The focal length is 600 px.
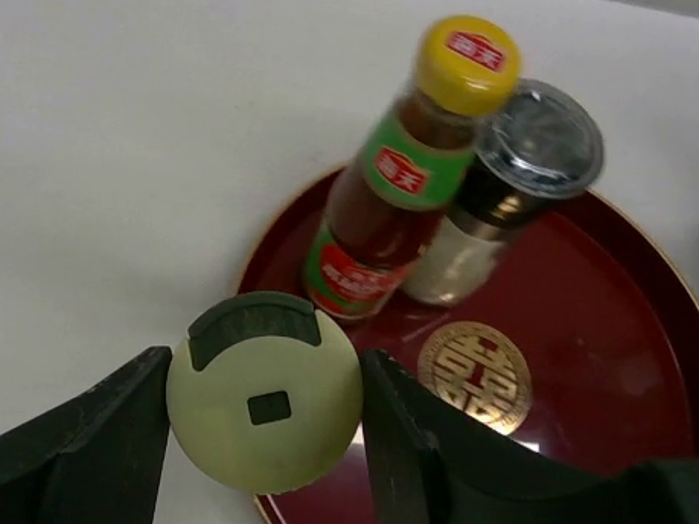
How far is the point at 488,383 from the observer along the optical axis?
1.169 ft

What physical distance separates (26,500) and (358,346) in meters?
0.29

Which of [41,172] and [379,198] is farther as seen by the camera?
[41,172]

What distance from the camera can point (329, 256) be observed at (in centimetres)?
28.9

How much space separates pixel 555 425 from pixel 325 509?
146 mm

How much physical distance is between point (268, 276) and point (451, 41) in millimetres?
191

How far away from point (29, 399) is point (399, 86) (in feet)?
1.06

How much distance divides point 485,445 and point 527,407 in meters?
0.29

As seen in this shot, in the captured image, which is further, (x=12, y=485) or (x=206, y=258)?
(x=206, y=258)

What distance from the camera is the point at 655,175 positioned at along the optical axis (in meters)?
0.47

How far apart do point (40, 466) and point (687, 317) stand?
0.41 metres

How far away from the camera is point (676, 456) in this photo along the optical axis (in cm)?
36.5

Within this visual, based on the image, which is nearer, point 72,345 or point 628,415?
point 72,345

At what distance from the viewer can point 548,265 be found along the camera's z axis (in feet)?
1.32

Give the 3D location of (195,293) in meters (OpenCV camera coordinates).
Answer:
(-0.090, 0.018, 0.338)

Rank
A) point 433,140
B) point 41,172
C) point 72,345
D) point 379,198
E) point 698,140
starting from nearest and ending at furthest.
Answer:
point 433,140
point 379,198
point 72,345
point 41,172
point 698,140

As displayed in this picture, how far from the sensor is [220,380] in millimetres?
134

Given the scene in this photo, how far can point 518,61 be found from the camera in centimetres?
19.8

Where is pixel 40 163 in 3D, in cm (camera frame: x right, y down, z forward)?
(-19.0, -6.1, 34.9)

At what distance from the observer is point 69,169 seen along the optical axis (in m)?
0.35

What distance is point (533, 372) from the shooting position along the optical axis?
36.7 centimetres

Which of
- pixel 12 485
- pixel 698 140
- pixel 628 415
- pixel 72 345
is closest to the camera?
pixel 12 485

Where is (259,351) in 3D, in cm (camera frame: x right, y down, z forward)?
(-2.1, 2.1, 13.7)
